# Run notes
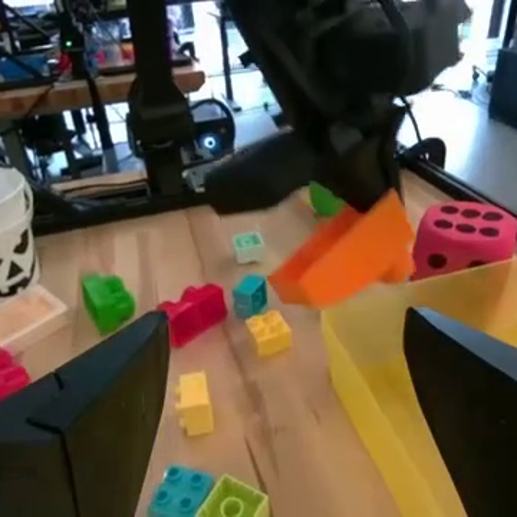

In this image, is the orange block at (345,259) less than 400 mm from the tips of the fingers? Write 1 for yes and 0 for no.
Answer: 1
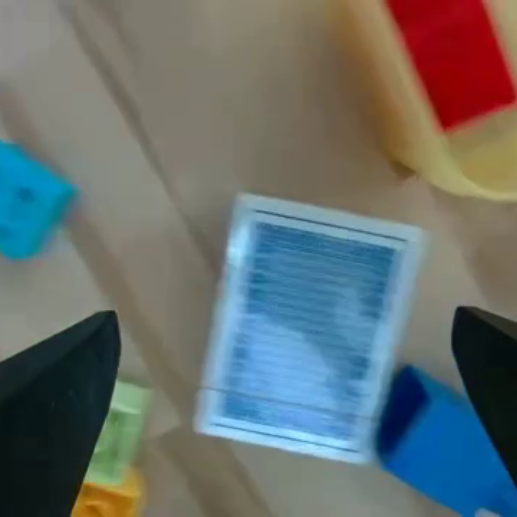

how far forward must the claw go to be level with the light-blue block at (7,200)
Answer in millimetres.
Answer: about 65 mm
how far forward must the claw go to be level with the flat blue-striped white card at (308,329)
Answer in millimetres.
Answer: about 54 mm
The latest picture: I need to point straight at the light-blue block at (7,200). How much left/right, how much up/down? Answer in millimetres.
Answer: 98 mm left, 16 mm up
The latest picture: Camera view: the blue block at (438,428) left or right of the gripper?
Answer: right
